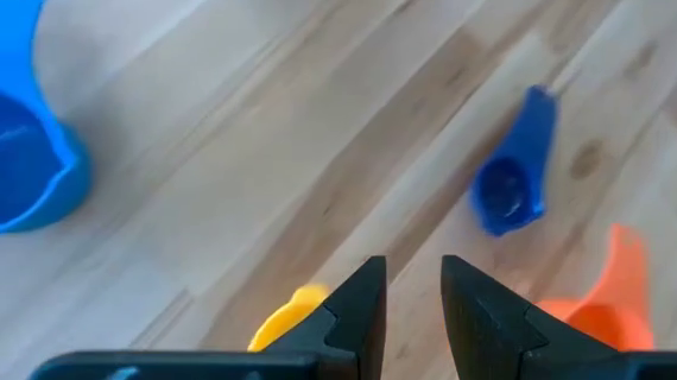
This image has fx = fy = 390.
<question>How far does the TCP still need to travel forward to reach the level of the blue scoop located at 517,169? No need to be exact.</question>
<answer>Around 18 centimetres forward.</answer>
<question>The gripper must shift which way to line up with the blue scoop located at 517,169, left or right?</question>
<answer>Right.</answer>
